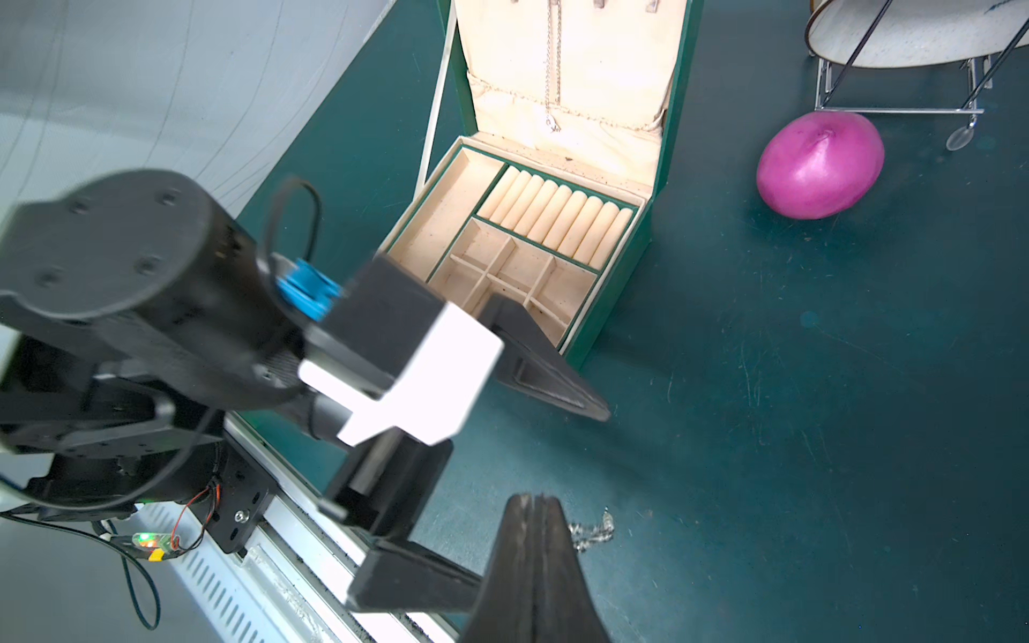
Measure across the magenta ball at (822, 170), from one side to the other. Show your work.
Actual size ≈ 7.9 cm
Edge pixels: (796, 119), (842, 210)
Apparent size = √((842 − 796)² + (210 − 119)²) = 102 px
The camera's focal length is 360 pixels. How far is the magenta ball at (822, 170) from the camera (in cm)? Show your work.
Distance = focal length × actual size / apparent size = 360 × 7.9 / 102 = 27.9 cm
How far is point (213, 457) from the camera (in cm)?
37.9
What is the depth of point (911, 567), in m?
0.24
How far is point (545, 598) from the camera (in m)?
0.06
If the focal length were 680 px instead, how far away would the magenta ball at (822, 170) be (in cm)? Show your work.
Distance = focal length × actual size / apparent size = 680 × 7.9 / 102 = 52.7 cm
